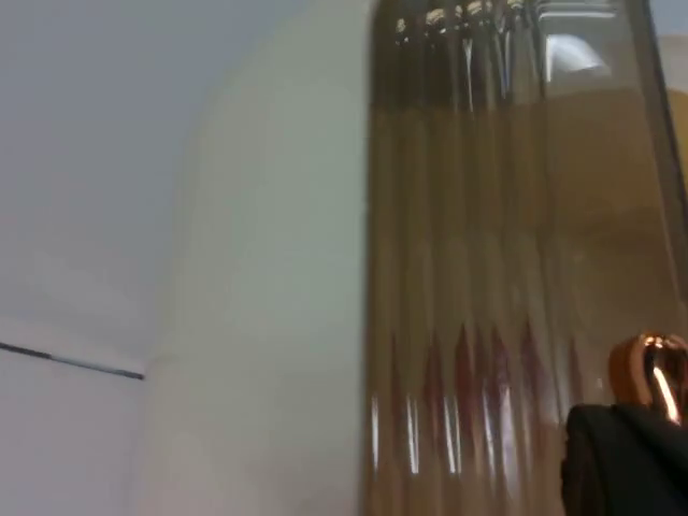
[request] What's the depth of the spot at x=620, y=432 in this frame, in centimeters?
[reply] ~10 cm.
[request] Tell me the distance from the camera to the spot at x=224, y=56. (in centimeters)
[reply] ~45 cm.
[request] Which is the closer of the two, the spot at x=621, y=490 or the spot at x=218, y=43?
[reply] The spot at x=621, y=490.
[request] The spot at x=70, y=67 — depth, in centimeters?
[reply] ~35 cm.
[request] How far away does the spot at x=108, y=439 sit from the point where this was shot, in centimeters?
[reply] ~41 cm.
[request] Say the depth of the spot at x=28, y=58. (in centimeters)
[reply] ~33 cm.
